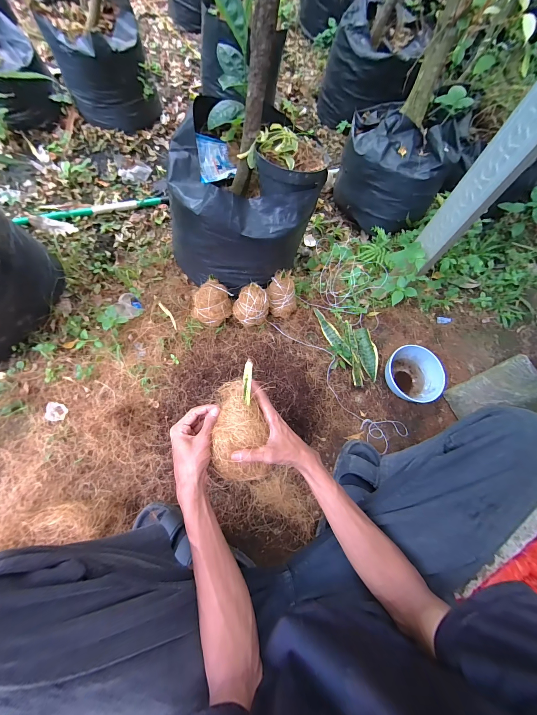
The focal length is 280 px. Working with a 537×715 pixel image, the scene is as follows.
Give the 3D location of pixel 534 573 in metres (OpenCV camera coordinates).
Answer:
(0.520, 0.423, 0.545)

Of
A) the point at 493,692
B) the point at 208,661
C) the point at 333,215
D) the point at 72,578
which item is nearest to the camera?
the point at 493,692

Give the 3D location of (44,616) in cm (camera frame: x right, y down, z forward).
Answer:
(-20.0, 23.2, 24.9)

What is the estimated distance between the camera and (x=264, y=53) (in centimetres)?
43.0

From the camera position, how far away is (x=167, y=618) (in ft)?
1.06

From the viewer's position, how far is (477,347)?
0.87 metres

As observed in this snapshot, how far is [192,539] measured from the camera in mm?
359

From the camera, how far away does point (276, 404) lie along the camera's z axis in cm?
68.7

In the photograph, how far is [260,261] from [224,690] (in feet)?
2.27

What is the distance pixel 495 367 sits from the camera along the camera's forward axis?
0.83m

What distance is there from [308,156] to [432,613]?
0.75m

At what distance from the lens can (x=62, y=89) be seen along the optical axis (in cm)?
94.2

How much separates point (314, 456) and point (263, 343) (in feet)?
1.26

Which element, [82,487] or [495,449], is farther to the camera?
[82,487]

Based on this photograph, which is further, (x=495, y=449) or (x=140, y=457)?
(x=140, y=457)

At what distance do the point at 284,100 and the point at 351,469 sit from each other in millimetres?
1463

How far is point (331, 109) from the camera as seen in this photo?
3.643ft

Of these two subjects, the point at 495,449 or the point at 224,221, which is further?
the point at 224,221

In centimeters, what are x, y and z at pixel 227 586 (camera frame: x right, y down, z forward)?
(-5.2, 29.0, 35.3)

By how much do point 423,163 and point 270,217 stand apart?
1.780ft

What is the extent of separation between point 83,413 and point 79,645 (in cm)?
45.5

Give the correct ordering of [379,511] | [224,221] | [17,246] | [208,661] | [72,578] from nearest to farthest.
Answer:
[72,578] → [208,661] → [379,511] → [224,221] → [17,246]

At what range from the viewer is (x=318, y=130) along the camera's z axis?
1144mm
